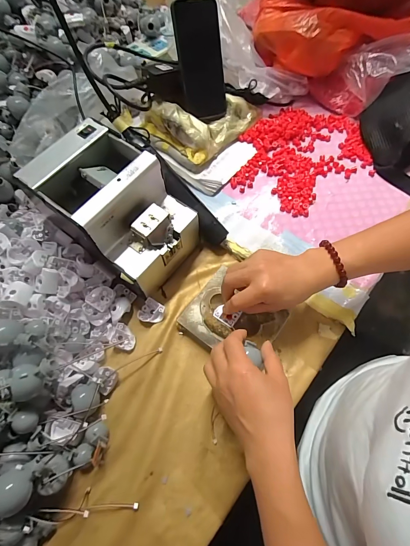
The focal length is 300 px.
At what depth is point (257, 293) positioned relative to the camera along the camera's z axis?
324 millimetres

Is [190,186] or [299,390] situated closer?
[299,390]

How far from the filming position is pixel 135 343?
0.408 metres

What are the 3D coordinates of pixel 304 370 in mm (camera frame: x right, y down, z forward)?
(128, 126, 386)

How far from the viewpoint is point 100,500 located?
33.6cm

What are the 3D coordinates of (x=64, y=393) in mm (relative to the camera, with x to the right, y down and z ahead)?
(-169, 145, 358)

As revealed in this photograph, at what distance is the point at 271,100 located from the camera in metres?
0.594

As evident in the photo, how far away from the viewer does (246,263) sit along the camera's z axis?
0.353 m

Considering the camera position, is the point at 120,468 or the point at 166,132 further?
the point at 166,132

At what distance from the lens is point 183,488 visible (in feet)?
1.106

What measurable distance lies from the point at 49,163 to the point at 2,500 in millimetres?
363

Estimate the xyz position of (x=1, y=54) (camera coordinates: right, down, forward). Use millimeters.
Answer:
(-387, -417, 567)

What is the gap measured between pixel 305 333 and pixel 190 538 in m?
0.265

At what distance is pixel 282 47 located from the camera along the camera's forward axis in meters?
0.555

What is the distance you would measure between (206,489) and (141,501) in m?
0.073

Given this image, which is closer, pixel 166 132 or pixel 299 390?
pixel 299 390

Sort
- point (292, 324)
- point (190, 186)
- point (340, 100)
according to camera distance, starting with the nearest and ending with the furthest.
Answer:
point (292, 324) → point (190, 186) → point (340, 100)

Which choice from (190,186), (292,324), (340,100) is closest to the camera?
(292,324)

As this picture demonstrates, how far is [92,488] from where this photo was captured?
343mm

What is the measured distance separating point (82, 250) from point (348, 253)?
346 millimetres

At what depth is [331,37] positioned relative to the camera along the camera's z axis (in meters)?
0.515

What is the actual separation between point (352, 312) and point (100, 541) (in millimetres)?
403

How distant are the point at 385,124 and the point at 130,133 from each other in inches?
17.09
